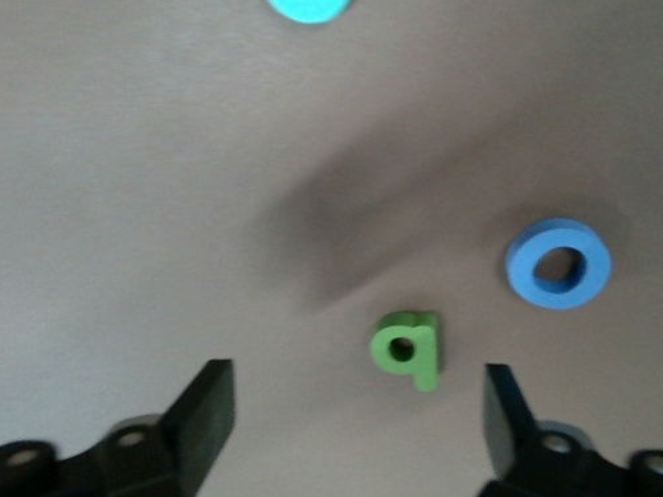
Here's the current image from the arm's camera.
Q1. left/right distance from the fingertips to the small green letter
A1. 16 millimeters to the right.

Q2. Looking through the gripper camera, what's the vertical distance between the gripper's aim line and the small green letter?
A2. 5 millimeters up.

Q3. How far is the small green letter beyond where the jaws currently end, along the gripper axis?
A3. Approx. 34 millimeters.

